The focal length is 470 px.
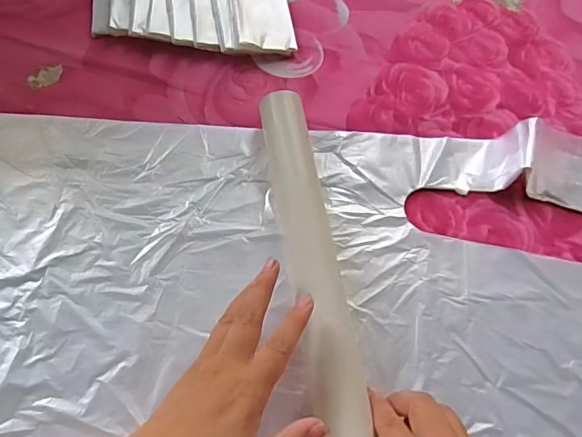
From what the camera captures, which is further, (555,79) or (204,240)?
(555,79)

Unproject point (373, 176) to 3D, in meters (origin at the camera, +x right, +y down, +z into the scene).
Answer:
(0.073, -0.039, 0.422)

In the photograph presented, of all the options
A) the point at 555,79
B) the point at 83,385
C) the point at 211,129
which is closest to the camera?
the point at 83,385

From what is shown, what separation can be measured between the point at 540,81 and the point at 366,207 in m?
0.238

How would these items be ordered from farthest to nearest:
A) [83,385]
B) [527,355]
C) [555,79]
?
1. [555,79]
2. [527,355]
3. [83,385]

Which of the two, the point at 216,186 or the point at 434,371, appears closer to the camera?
the point at 434,371

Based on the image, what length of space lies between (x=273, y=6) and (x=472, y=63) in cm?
21.5

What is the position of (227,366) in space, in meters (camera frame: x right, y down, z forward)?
(-0.041, 0.092, 0.301)

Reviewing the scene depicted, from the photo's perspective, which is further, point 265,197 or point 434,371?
point 265,197

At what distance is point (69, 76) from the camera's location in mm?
441

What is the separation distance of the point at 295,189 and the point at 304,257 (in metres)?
0.057

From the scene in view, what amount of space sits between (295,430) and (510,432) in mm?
172

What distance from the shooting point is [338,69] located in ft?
1.530

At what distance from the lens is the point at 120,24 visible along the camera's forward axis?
443 mm

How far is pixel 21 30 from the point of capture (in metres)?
0.450

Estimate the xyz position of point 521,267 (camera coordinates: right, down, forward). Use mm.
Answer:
(191, 39, 405)

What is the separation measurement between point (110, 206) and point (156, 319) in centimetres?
10.4

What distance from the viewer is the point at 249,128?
17.02 inches

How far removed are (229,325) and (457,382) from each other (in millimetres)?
180

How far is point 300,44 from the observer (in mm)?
471

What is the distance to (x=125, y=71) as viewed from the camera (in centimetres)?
44.4

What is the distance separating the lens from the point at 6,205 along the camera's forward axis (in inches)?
15.14

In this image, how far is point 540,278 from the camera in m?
0.403
